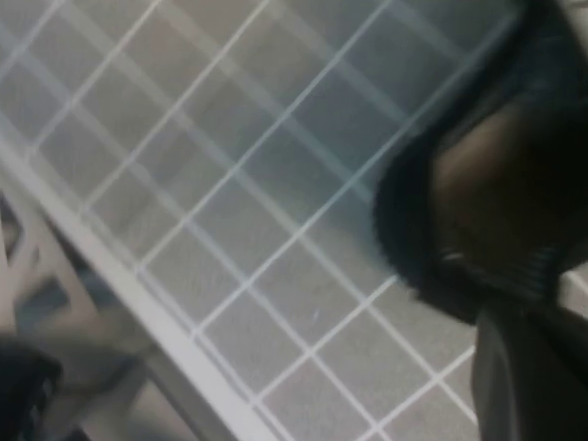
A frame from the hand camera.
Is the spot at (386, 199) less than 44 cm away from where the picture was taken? yes
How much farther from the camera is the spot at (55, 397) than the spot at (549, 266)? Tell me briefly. By about 7.3 cm.
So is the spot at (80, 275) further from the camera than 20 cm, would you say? yes
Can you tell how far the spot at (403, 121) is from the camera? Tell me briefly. Close to 28.9 cm.
